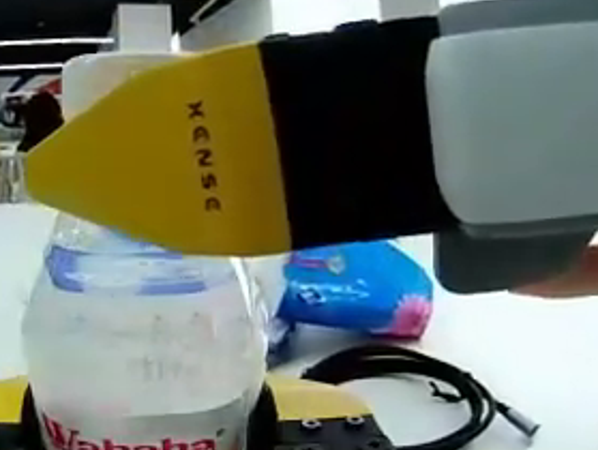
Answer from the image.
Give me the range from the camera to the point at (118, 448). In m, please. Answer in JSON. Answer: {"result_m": 0.08}
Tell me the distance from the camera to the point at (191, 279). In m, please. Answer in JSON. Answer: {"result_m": 0.09}
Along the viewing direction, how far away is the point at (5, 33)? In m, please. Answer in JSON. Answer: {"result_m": 4.49}
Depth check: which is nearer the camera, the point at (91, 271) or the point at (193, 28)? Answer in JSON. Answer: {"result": "point at (91, 271)"}
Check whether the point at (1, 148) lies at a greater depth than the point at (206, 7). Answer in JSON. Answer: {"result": false}
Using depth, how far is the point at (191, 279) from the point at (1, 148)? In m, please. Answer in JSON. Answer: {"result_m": 3.36}
